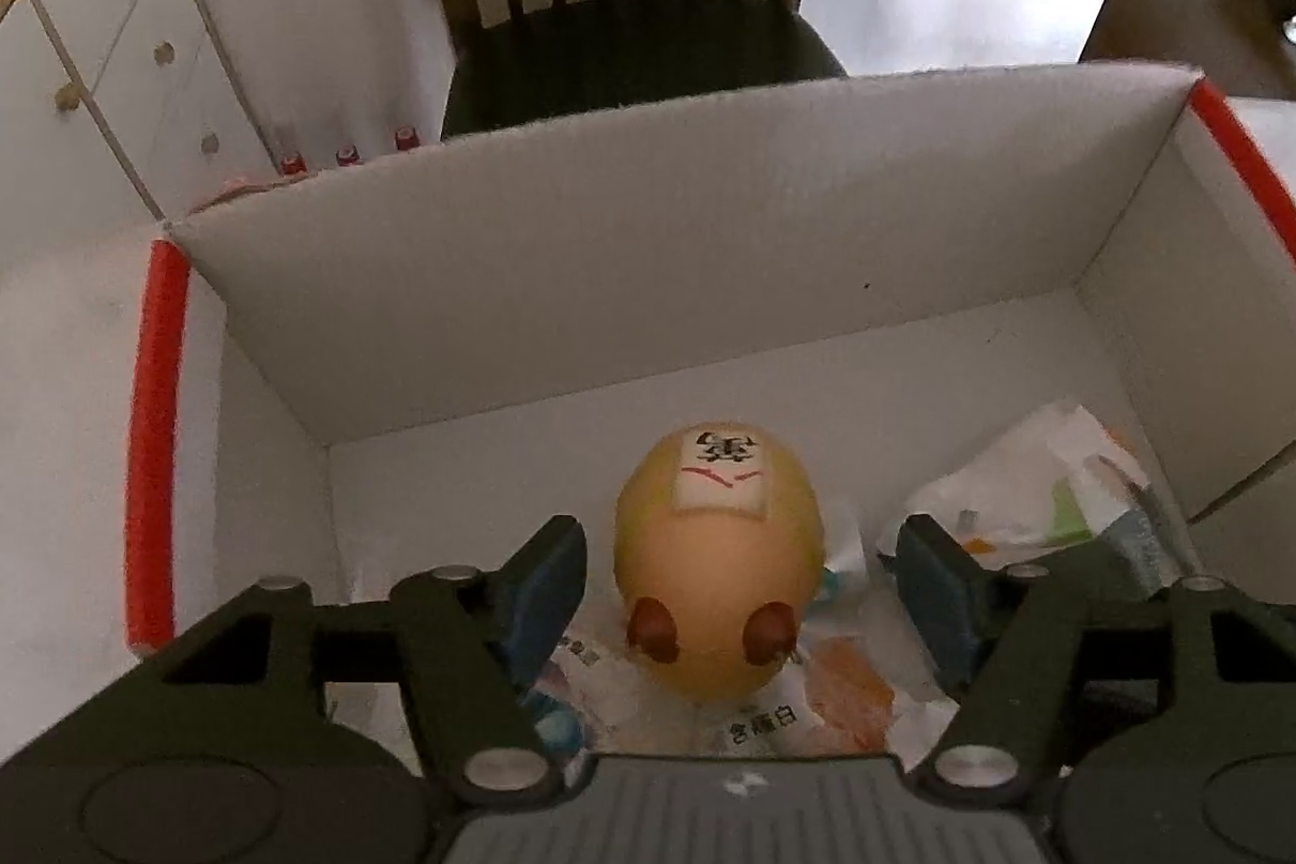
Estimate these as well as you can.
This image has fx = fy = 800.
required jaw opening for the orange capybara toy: 41 millimeters
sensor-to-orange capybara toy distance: 148 millimeters
